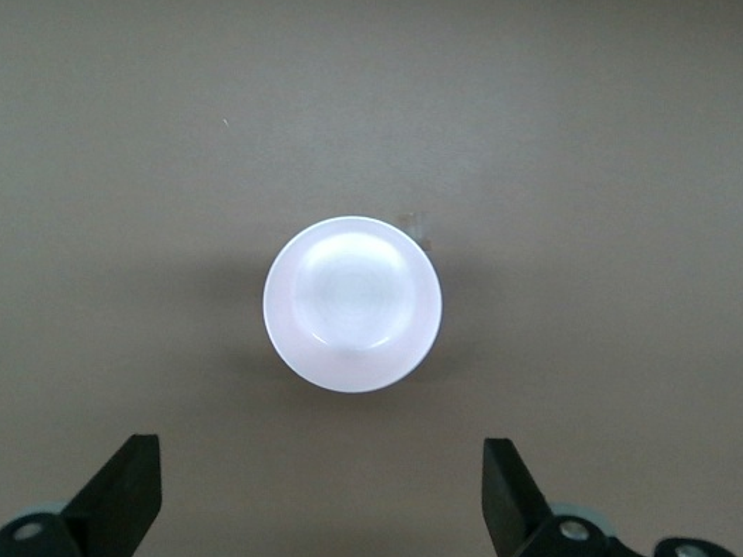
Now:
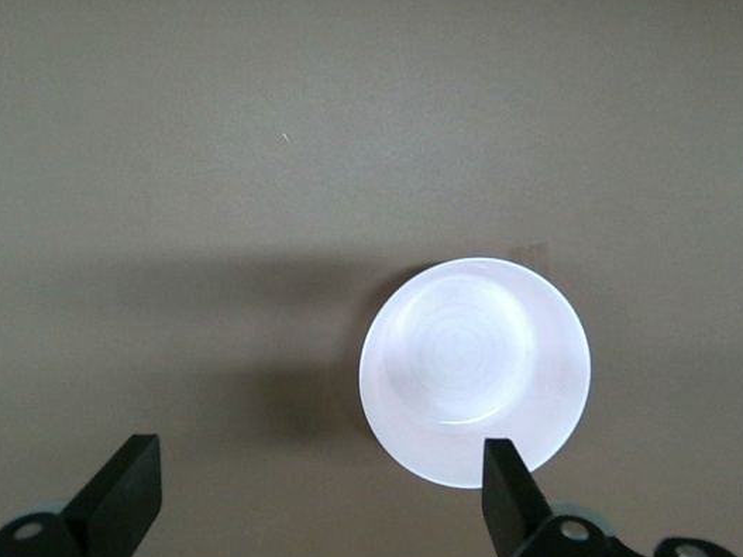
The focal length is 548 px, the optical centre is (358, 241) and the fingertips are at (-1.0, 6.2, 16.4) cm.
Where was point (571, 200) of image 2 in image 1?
[448, 178]
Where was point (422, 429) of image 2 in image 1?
[326, 352]
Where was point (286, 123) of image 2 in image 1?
[227, 110]
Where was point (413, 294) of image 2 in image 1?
[315, 246]
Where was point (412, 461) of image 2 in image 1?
[321, 379]
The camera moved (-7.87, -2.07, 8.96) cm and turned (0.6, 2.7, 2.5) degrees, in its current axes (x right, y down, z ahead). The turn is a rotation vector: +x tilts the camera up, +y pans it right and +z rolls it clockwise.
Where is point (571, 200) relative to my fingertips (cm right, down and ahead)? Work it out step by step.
Same point in image 1: (448, 178)
Lens distortion: small
Without the rotation = (448, 178) rotated by (-0.6, -2.7, -2.5) degrees = (419, 181)
Shift in x = 419 − 571 = -152 px
Pixels from centre = 419 − 358 = 61 px
Depth = (focal length × move right − pixels from centre × move ahead) / shift = (548 × (-7.87) − 61 × 8.96) / (-152) = (-4312.76 − 546.56) / (-152) = -4859.32 / (-152) = 32.0 cm
Right of the camera = (x − centre x) × depth / focal length = (571 − 358) × 32.0 / 548 = 12.4 cm
Down from the camera = (y − centre y) × depth / focal length = (200 − 241) × 32.0 / 548 = -2.4 cm
From the fingertips = (right, down, depth) − fingertips = (12.4, -2.4, 32.0) − (-1.0, 6.2, 16.4) = (13.4, -8.6, 15.6) cm
Would the fingertips close on that exact spot? no
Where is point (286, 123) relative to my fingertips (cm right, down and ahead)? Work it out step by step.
Same point in image 1: (227, 110)
Lens distortion: small
Without the rotation = (227, 110) rotated by (-0.6, -2.7, -2.5) degrees = (194, 121)
Shift in x = 194 − 286 = -92 px
Pixels from centre = 194 − 358 = -164 px
Depth = (focal length × move right − pixels from centre × move ahead) / shift = (548 × (-7.87) − (-164) × 8.96) / (-92) = (-4312.76 − (-1469.44)) / (-92) = -2843.32 / (-92) = 30.9 cm
Right of the camera = (x − centre x) × depth / focal length = (286 − 358) × 30.9 / 548 = -4.1 cm
Down from the camera = (y − centre y) × depth / focal length = (123 − 241) × 30.9 / 548 = -6.7 cm
From the fingertips = (right, down, depth) − fingertips = (-4.1, -6.7, 30.9) − (-1.0, 6.2, 16.4) = (-3.1, -12.9, 14.5) cm
Would the fingertips close on that exact spot? no
